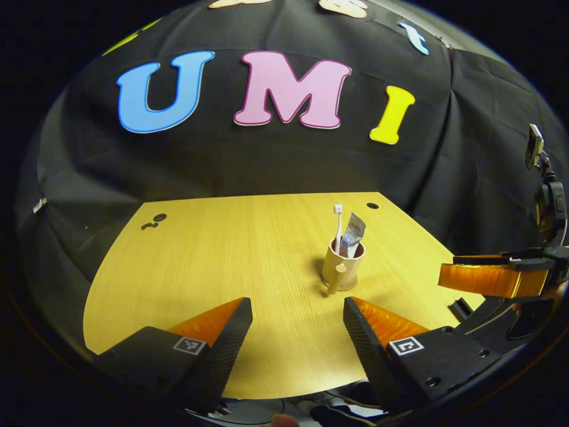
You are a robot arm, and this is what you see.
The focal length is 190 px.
the spot at pixel column 364, row 270 depth value ... 440 mm
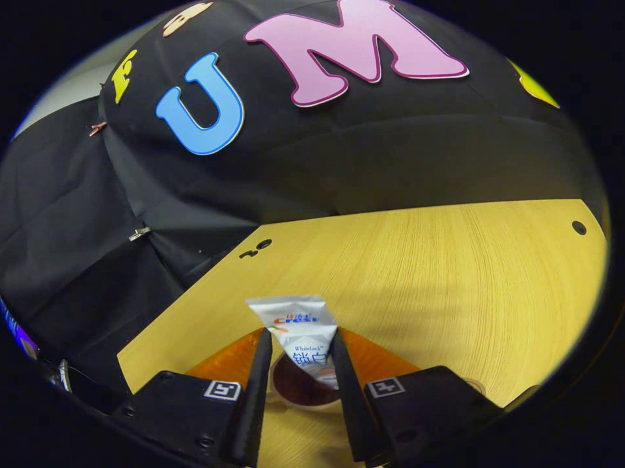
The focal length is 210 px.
the spot at pixel column 231, row 187 depth value ... 597 mm
